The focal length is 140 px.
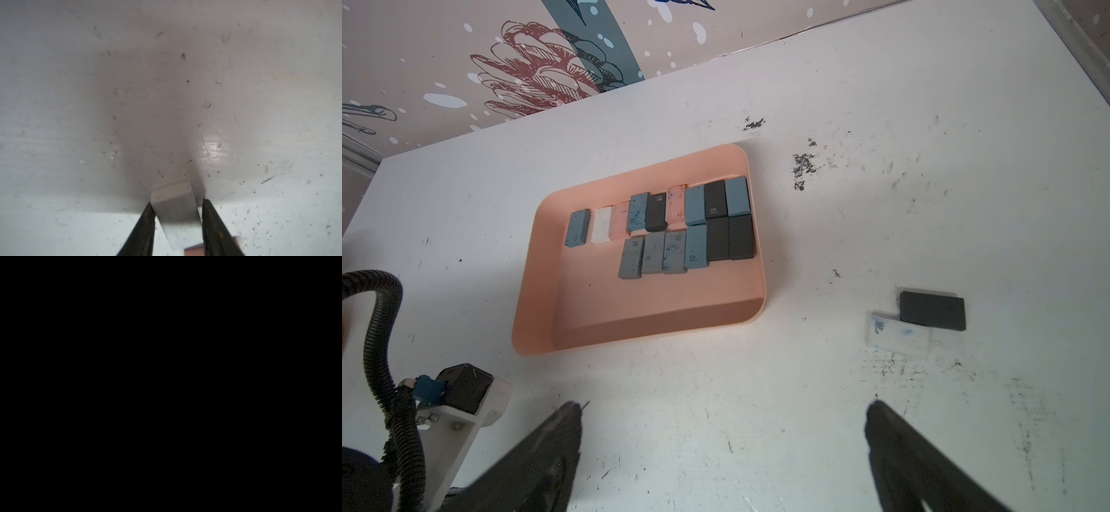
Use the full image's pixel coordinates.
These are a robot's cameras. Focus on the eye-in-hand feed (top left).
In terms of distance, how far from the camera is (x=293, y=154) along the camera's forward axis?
83 mm

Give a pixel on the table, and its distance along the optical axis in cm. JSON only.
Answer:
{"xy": [63, 111], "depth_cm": 6.8}

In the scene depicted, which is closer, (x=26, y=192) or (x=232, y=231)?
(x=26, y=192)

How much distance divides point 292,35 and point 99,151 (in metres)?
0.104

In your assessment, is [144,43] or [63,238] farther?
[63,238]

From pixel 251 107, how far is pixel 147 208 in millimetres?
78

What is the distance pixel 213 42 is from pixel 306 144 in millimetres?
78

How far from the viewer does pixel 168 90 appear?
0.066 m

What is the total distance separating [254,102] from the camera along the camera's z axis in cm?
7.0

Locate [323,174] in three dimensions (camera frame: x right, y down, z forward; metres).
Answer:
(0.100, 0.028, 0.090)

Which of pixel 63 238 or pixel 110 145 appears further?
pixel 63 238

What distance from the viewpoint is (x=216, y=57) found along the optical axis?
6.1cm

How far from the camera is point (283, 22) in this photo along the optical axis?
0.056 metres

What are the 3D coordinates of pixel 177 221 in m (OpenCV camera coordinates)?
(0.004, 0.053, 0.090)

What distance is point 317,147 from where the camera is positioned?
0.081 metres

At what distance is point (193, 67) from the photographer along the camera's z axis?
63mm

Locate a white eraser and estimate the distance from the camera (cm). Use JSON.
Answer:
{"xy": [177, 221], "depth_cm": 9.0}

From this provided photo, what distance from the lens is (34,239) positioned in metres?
0.101

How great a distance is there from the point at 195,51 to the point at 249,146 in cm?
5.6
